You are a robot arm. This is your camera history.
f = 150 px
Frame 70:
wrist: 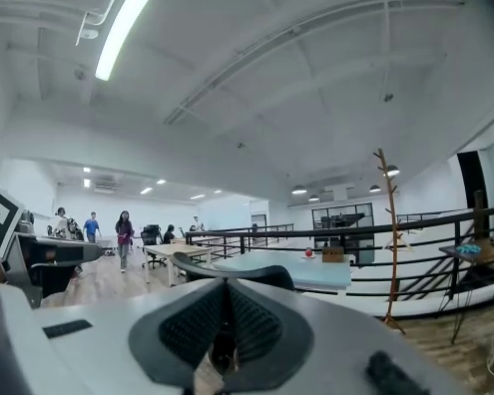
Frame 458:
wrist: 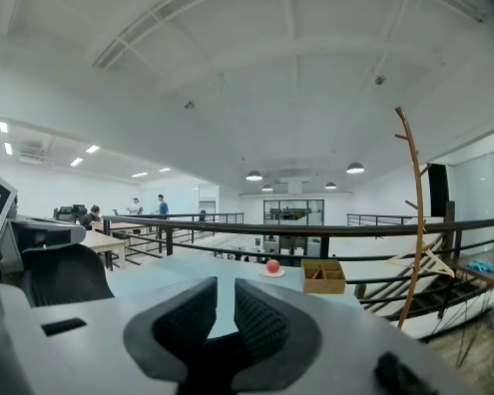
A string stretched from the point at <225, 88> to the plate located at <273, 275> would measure 3.6 meters.
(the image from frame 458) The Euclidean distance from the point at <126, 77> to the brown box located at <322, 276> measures 4.0 meters.
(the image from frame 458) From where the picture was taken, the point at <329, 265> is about 0.7 meters away.
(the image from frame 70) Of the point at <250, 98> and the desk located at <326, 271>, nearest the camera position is the desk located at <326, 271>.
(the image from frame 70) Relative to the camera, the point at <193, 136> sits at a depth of 3.7 meters.
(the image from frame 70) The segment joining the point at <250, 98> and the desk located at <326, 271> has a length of 3.4 meters.
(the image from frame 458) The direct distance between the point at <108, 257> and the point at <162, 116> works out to 3.2 meters.
